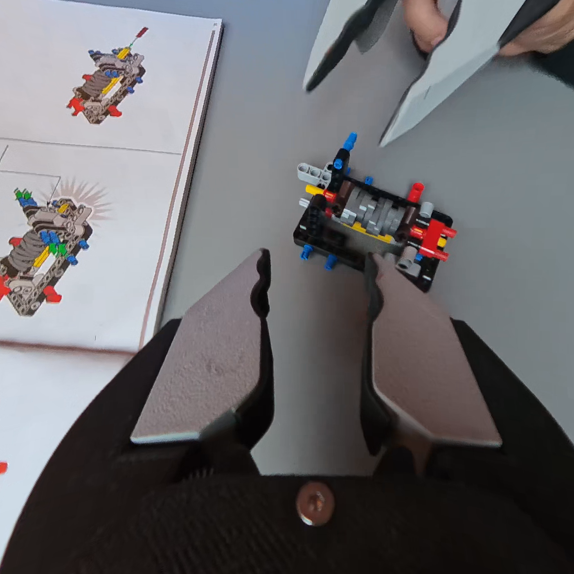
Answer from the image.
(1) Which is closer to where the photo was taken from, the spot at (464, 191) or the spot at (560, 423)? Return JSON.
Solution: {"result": "spot at (560, 423)"}
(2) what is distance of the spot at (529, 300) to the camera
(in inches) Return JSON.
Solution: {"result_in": 7.2}
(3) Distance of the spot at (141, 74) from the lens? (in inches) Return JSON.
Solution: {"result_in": 9.4}
